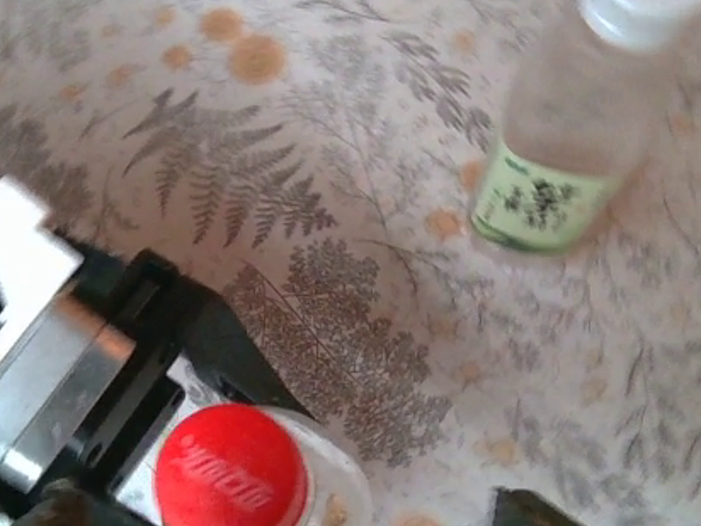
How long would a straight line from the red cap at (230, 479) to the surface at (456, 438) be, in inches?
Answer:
Around 10.3 in
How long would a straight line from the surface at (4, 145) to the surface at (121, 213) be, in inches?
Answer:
Around 4.1 in
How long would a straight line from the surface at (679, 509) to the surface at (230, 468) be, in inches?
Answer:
Around 12.4 in
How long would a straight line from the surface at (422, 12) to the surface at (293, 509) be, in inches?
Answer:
Around 16.4 in
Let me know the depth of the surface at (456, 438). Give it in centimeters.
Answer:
Around 37.0 cm
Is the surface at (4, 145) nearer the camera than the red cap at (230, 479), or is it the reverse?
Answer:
The red cap at (230, 479)
